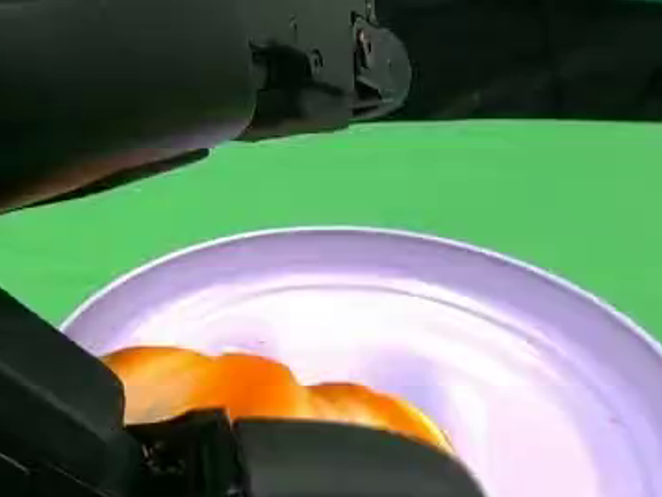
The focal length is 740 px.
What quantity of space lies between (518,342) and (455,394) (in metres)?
0.038

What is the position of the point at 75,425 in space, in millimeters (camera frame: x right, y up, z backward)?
(-33, -23, -91)

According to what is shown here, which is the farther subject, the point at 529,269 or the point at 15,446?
the point at 529,269

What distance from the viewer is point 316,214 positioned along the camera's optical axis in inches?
14.82

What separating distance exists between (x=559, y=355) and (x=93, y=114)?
21.9cm

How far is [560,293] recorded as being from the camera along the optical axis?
26.7 cm

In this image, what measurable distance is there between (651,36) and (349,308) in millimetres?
737

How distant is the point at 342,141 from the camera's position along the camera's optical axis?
48.2 centimetres

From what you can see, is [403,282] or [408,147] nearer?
[403,282]

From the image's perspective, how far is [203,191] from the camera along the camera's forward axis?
397 millimetres

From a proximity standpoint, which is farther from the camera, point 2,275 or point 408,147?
point 408,147

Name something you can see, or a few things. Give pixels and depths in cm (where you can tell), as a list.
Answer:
- bread (225, 392)
- plate (575, 440): 22.4 cm

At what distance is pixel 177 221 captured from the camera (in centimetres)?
36.1

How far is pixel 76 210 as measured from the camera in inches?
14.46

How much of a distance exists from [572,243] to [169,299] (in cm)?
20.1

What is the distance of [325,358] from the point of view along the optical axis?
0.836 ft

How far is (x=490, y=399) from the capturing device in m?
0.240

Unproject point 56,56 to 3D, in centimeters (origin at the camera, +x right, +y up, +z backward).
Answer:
(-2.5, 1.7, -6.6)
